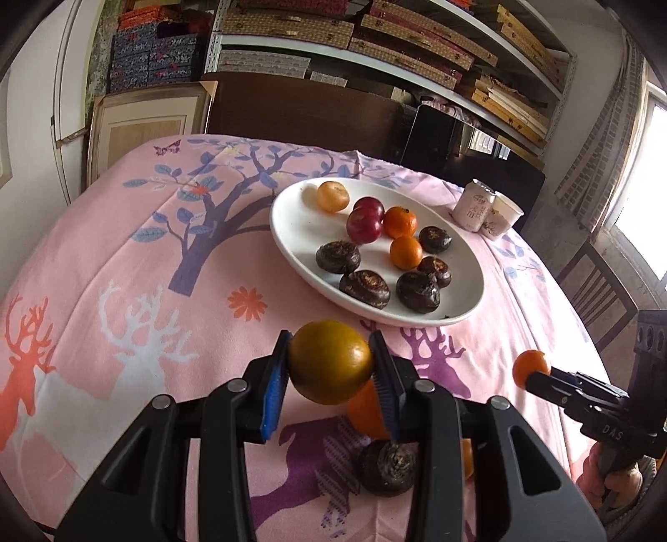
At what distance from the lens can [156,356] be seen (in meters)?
0.145

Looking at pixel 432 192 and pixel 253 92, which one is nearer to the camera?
pixel 432 192

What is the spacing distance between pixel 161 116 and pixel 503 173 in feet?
5.540

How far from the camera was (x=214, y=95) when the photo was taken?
782 mm

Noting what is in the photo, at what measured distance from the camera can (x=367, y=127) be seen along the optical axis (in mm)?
990

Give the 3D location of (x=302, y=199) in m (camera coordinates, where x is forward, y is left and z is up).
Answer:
(0.313, 0.034, 0.096)

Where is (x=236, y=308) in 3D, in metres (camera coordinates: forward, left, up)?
(0.196, 0.074, -0.027)

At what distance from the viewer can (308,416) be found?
152 mm

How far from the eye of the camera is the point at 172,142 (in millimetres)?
404

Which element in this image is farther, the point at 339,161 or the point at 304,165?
the point at 339,161

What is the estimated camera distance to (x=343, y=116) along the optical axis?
3.120 feet

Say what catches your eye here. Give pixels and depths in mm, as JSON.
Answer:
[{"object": "pink tablecloth", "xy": [125, 259], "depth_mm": 190}, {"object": "white plate", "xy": [292, 234], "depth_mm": 266}, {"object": "yellow-brown fruit", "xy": [330, 362], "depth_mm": 91}, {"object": "dark fruit", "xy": [390, 467], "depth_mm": 116}]

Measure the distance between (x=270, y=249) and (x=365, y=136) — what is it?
0.987 metres

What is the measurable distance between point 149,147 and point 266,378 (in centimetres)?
53.5

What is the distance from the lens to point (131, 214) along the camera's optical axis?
23.3cm

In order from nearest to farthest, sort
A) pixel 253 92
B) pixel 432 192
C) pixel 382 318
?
pixel 382 318
pixel 432 192
pixel 253 92

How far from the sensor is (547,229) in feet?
3.803

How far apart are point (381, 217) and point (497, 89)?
1302mm
